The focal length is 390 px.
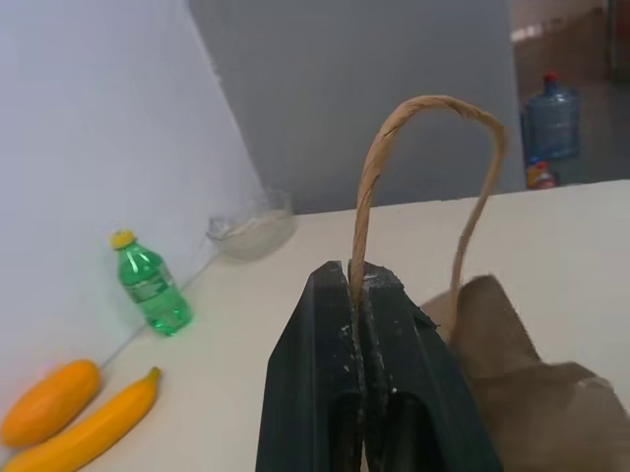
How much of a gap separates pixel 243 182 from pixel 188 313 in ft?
1.15

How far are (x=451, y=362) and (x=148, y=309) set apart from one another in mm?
552

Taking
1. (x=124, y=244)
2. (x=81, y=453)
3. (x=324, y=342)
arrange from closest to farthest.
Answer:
1. (x=324, y=342)
2. (x=81, y=453)
3. (x=124, y=244)

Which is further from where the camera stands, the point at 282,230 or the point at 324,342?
the point at 282,230

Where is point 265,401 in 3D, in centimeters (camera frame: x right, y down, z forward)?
(-0.8, 2.6, 6.1)

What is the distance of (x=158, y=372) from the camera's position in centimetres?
47.8

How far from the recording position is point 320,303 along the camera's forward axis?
7.3 cm

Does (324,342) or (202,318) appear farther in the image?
(202,318)

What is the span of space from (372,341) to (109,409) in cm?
44.9

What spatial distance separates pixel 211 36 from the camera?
2.500 feet

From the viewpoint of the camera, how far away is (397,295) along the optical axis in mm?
74

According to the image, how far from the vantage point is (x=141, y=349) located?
0.56 m

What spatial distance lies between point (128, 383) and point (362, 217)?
514 mm

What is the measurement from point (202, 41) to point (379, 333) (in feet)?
2.78

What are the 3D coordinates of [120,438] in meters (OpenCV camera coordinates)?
(-0.207, 0.214, 0.410)

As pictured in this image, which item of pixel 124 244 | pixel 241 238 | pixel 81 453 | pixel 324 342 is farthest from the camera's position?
pixel 241 238

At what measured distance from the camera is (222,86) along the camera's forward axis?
80.7cm

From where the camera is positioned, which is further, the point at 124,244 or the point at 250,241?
the point at 250,241

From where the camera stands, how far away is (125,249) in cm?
52.1

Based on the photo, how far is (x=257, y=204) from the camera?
84.1cm

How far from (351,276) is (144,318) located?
0.56 metres

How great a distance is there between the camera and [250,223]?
0.74m

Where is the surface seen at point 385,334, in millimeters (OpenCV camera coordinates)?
(12, 16, 65)
